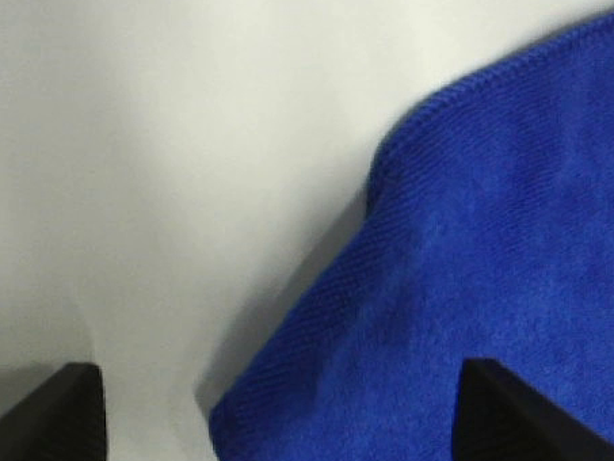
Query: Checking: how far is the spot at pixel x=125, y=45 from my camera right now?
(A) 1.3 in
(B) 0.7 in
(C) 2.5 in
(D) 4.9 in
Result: D
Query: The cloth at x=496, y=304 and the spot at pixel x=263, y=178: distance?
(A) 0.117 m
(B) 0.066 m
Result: B
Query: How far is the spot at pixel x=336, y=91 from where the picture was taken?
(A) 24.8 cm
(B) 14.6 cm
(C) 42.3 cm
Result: B
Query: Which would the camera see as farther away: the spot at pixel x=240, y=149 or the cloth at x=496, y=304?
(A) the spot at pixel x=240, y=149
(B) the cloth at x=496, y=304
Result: B
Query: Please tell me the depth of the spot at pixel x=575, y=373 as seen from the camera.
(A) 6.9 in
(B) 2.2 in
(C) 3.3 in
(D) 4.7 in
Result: A
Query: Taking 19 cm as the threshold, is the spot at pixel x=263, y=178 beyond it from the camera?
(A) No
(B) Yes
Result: A
